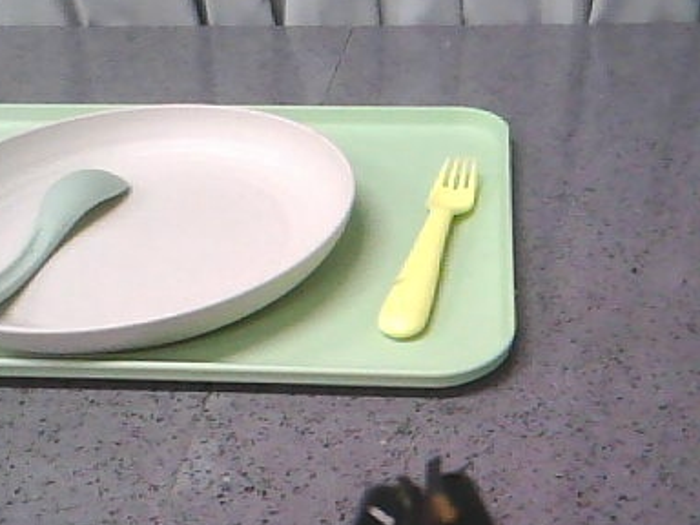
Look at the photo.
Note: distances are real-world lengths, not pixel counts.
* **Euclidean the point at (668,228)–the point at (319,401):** 21.3 cm.
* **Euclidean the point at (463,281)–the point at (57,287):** 19.3 cm.
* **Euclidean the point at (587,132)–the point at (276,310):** 25.4 cm.
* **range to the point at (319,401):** 36.6 cm.
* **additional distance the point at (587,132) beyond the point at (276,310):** 14.3 cm.
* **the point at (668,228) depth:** 45.8 cm.
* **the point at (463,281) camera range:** 42.5 cm.
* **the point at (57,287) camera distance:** 43.7 cm.
